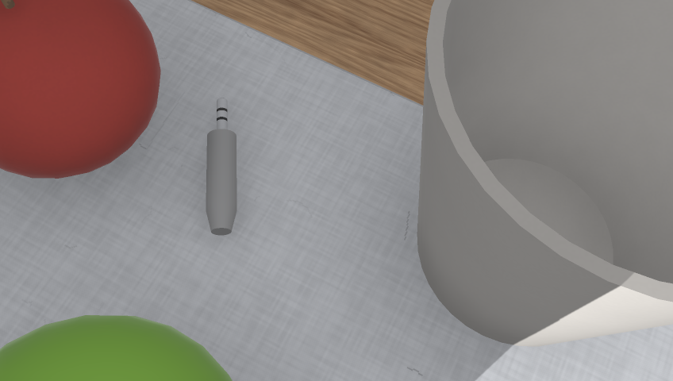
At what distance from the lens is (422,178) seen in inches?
6.02

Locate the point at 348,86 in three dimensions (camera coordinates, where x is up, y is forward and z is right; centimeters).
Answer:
(3.6, 22.6, 0.4)

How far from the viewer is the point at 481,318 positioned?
0.565 feet

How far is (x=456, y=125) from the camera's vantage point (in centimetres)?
11.1

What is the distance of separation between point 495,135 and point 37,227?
0.472 feet

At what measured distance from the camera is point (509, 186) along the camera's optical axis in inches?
8.19

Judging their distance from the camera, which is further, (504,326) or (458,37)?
(504,326)

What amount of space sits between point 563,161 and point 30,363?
161mm

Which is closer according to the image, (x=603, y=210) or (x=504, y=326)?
(x=504, y=326)

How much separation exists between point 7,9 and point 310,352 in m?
0.12

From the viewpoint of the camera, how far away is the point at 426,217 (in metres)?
0.16

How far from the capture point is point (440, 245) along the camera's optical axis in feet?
0.51

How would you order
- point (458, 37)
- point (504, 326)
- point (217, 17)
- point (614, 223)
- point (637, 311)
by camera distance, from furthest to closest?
point (217, 17) > point (614, 223) > point (504, 326) > point (458, 37) > point (637, 311)

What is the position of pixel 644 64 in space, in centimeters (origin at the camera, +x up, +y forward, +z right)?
(3.3, 16.8, 8.0)

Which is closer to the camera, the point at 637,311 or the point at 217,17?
the point at 637,311

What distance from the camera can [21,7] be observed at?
6.40 inches

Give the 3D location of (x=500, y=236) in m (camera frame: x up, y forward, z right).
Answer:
(-0.008, 0.114, 0.029)

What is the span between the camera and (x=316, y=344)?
0.19 meters

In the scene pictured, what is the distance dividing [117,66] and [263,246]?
0.222 feet

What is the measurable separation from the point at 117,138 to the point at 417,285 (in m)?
0.10

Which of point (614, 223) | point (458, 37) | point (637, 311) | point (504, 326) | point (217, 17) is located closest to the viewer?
point (637, 311)

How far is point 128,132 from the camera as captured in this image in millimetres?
184

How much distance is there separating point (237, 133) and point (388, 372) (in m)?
0.09
